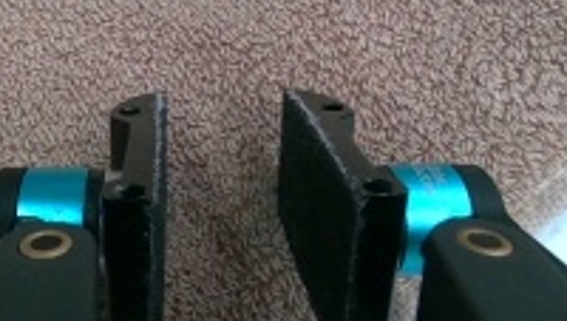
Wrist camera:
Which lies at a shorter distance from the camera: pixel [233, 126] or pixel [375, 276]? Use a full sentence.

Between pixel [233, 126] and pixel [375, 276], the one more in the foreground is pixel [375, 276].

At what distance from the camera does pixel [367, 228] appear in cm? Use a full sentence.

From the lens, pixel [367, 228] is about 7 cm away.

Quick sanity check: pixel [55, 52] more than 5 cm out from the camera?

Yes

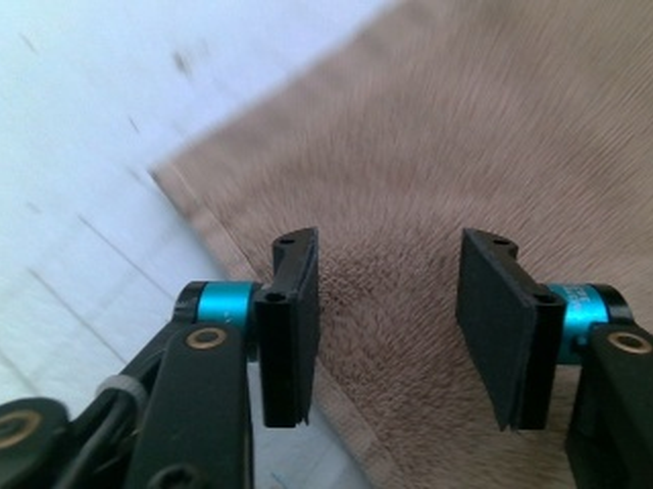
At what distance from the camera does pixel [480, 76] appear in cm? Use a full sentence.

From the lens, pixel [480, 76] is about 12 cm away.

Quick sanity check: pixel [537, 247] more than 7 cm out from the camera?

Yes

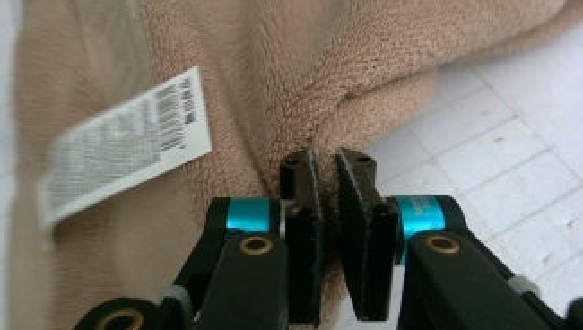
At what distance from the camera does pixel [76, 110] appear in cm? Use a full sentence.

From the lens, pixel [76, 110] is about 17 cm away.

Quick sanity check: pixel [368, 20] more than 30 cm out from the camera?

No

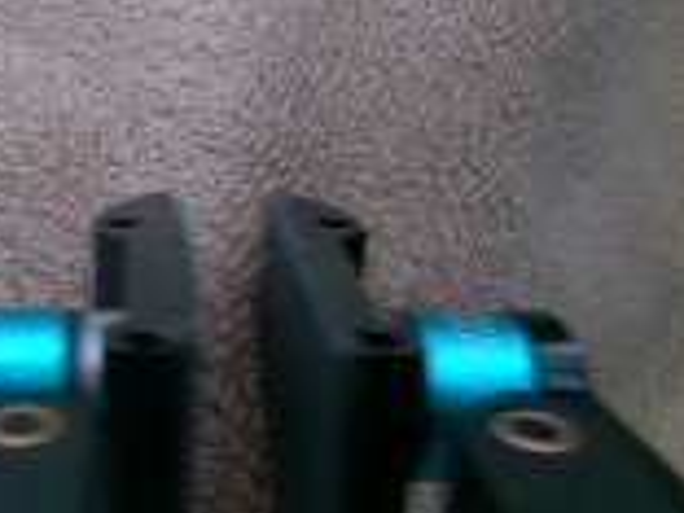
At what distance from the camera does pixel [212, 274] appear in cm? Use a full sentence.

From the lens, pixel [212, 274] is about 10 cm away.

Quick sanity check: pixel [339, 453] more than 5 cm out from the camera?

Yes

